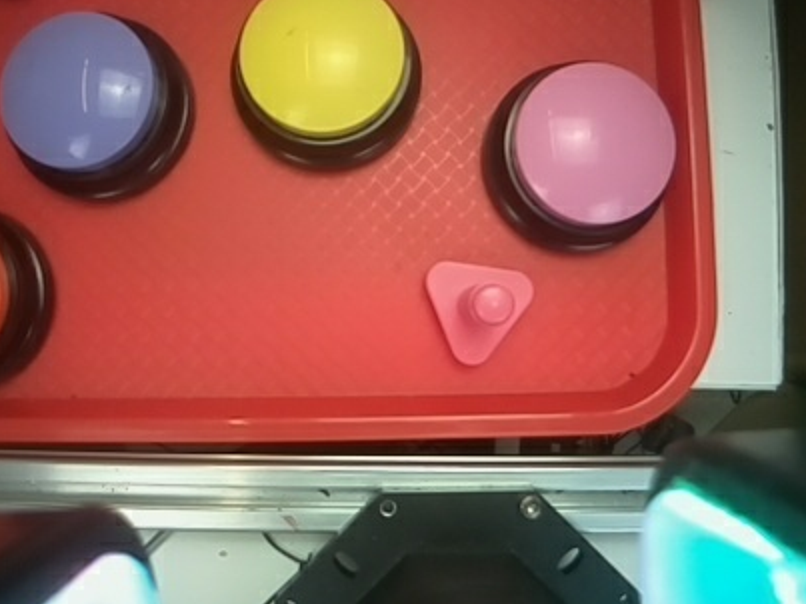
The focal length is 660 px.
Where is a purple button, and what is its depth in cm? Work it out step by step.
Pixel: (91, 97)
Endpoints: (23, 38), (138, 153)
Size in pixels = sqrt((138 - 23)^2 + (153 - 38)^2) = 163 px
True size ≈ 7.0 cm
Distance = focal length * true size / size in pixels = 660 * 7.0 / 163 = 28.3 cm
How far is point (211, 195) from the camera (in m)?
0.295
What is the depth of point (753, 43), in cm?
30.7
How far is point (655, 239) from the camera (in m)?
0.298
